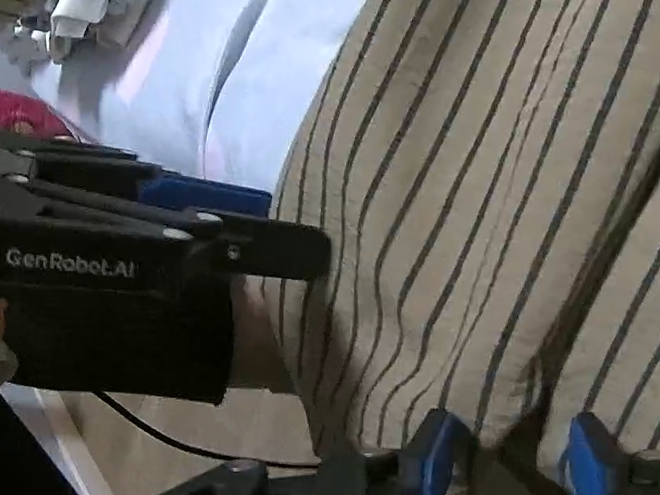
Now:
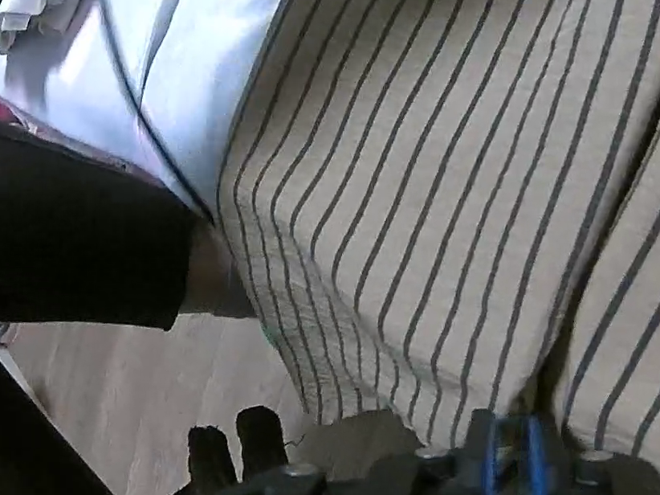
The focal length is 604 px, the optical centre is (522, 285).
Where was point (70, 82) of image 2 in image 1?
[127, 100]
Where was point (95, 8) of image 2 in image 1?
[160, 22]
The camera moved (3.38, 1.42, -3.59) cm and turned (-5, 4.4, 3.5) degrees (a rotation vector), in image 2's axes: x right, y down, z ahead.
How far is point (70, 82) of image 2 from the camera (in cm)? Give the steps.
In image 1: (127, 100)
Lens distortion: too large to triangulate
Depth by eye ≈ 34.5 cm
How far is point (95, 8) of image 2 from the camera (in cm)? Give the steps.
In image 1: (160, 22)
Lens distortion: too large to triangulate
Depth by eye ≈ 34.1 cm
